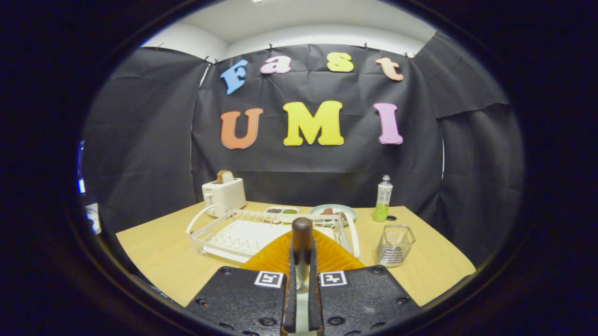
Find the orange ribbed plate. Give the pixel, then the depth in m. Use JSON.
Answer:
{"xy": [275, 256], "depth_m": 0.087}

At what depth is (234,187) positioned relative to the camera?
2.054ft

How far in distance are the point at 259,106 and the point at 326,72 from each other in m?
0.52

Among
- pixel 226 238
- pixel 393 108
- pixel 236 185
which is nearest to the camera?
pixel 226 238

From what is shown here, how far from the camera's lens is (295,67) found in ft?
2.61

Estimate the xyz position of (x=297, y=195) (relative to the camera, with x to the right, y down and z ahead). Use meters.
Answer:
(-0.034, 0.153, 0.861)

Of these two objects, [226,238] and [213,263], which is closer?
[213,263]

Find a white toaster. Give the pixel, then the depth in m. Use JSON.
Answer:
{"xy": [224, 195], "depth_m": 0.542}

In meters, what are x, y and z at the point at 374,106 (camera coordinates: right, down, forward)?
(0.434, -0.463, 0.760)

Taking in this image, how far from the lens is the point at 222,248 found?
257 millimetres

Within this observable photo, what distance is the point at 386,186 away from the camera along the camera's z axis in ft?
1.72

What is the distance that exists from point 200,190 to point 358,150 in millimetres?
1129

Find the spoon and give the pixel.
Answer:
(302, 232)

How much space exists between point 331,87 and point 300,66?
0.31 m

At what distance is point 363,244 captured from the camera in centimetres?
38.8

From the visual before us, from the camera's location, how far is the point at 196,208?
0.63 metres

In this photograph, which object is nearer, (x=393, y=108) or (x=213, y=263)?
(x=213, y=263)

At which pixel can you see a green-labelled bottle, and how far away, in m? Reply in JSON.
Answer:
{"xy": [383, 198], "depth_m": 0.536}

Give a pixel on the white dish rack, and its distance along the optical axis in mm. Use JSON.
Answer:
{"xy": [243, 234], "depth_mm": 426}

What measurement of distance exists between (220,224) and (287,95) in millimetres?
874

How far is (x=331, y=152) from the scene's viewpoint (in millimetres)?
824

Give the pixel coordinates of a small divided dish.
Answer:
(280,211)

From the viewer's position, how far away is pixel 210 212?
1.737 ft
